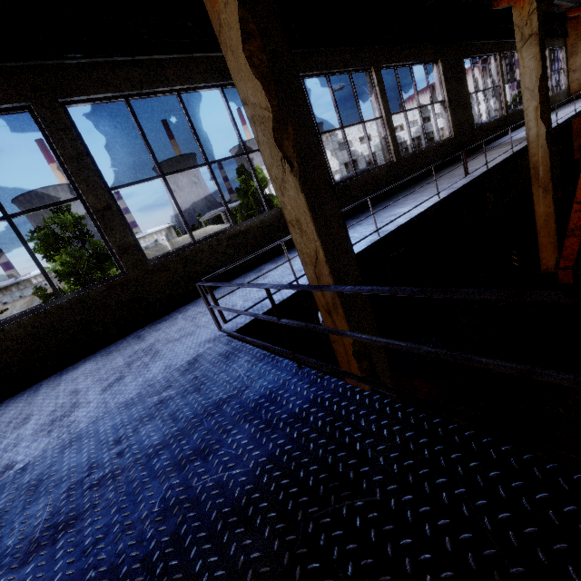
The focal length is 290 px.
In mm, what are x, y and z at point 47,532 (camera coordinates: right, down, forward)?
(-1282, 1277, 1533)

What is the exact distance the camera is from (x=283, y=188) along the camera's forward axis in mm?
3248

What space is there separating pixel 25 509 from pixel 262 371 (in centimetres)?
163

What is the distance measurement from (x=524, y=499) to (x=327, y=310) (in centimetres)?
283

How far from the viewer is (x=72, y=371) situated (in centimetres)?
410

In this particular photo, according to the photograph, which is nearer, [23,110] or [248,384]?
[248,384]

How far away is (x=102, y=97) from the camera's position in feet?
15.1

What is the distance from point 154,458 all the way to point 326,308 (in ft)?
8.08

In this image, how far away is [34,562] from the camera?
1.39 m

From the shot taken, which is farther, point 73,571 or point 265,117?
point 265,117

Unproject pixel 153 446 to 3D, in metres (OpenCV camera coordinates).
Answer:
(-0.88, 1.01, 1.88)

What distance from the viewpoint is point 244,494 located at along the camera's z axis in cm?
132

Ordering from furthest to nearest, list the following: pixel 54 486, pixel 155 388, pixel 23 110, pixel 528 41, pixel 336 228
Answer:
pixel 528 41, pixel 23 110, pixel 336 228, pixel 155 388, pixel 54 486

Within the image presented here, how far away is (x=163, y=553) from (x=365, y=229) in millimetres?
5517

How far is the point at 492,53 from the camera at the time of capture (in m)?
12.9

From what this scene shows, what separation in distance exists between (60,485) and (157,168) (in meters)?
4.77

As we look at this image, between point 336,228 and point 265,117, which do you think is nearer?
point 265,117

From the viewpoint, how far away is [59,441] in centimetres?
238

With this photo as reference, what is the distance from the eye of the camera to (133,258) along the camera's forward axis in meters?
4.86

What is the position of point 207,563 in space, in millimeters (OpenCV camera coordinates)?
(-315, 1035, 1103)

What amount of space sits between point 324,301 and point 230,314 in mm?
1262

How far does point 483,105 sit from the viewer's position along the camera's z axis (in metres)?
64.1

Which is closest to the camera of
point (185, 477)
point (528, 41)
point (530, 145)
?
point (185, 477)
